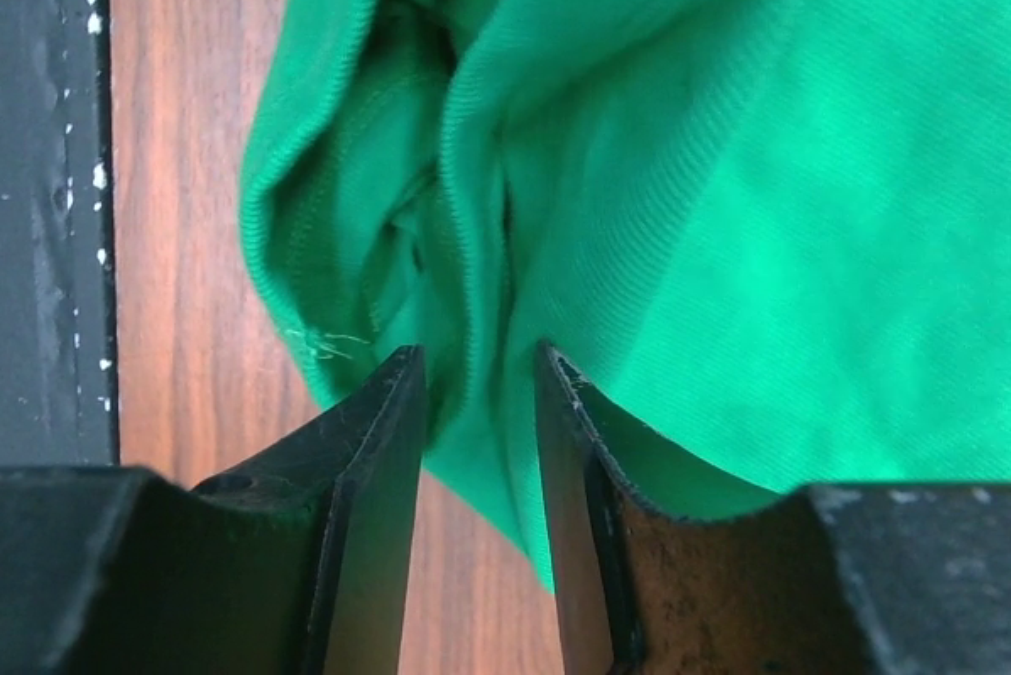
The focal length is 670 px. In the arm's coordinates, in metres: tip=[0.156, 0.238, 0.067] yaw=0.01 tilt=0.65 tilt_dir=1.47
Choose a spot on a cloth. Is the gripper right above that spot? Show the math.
Cloth: at (666, 120)
Where the gripper would land: (470, 325)
Error right in the picture: about 0.043 m
Error up in the picture: about 0.052 m
Picture right, in the arm's axes = (cos(yaw), sin(yaw)) = (cos(0.01), sin(0.01)) = (1.000, 0.010)
Picture up, in the arm's axes = (-sin(yaw), cos(yaw)) = (-0.010, 1.000)
Move = error right * picture right + error up * picture up = 0.043 * (1.000, 0.010) + 0.052 * (-0.010, 1.000) = (0.042, 0.052) m
New position = tip + move = (0.156, 0.238) + (0.042, 0.052) = (0.198, 0.290) m
Distance to move = sqrt(0.042^2 + 0.052^2) = 0.067 m
Lined up (within 0.02 m)? 0.067 >= 0.02, so no
